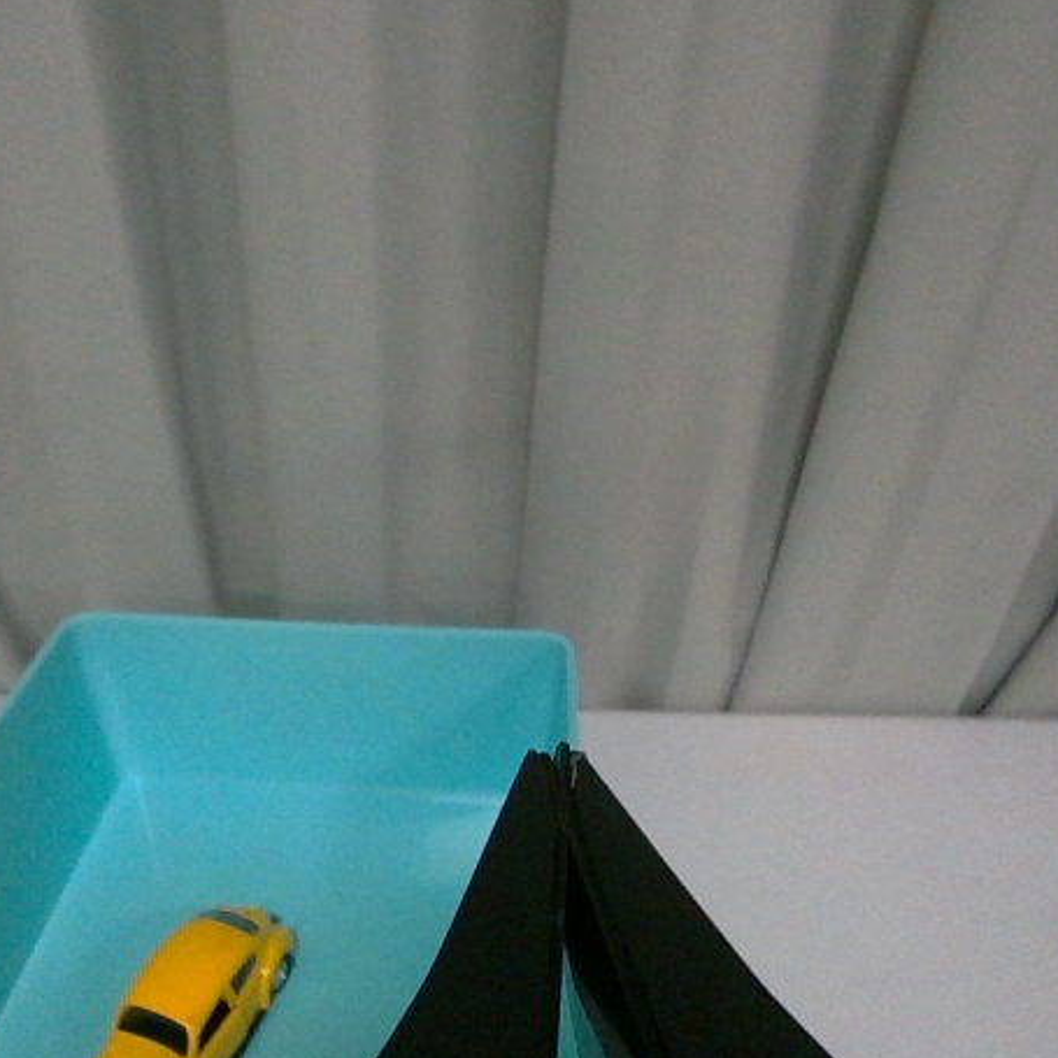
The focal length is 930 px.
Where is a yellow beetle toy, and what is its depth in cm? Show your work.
Pixel: (191, 1014)
Opposite edges: (134, 989), (239, 1054)
Size in pixels = sqrt((239 - 134)^2 + (1054 - 989)^2) = 123 px
Actual size ≈ 4.8 cm
Distance = focal length * actual size / size in pixels = 930 * 4.8 / 123 = 36.3 cm
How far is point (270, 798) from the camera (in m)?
0.476
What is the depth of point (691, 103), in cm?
33.7
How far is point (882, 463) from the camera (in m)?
0.419
